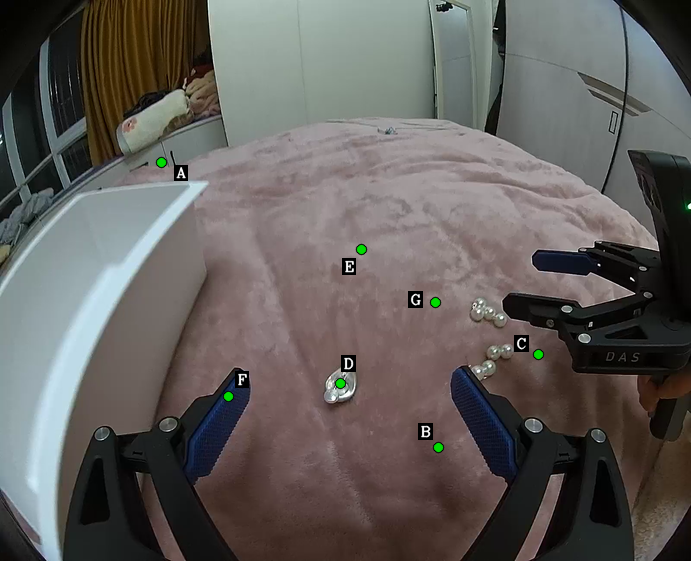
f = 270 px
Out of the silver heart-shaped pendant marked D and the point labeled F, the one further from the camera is the silver heart-shaped pendant marked D.
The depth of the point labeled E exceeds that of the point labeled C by 8.2 cm.
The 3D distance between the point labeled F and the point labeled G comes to 17.7 cm.
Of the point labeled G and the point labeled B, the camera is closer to the point labeled B.
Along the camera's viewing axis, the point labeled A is 106.3 cm out.
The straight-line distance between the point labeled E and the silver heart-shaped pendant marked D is 14.2 cm.
